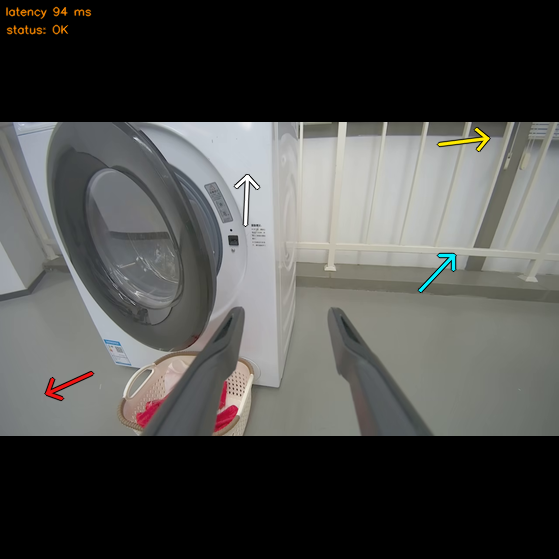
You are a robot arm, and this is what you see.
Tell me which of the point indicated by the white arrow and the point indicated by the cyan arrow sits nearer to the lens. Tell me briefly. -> The point indicated by the white arrow, by the look of it.
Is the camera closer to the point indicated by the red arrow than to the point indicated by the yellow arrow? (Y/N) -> Y.
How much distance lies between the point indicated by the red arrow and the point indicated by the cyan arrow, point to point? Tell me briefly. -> Roughly 216 cm in a straight line.
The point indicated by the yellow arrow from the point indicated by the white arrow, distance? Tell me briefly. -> My estimate is 152 cm.
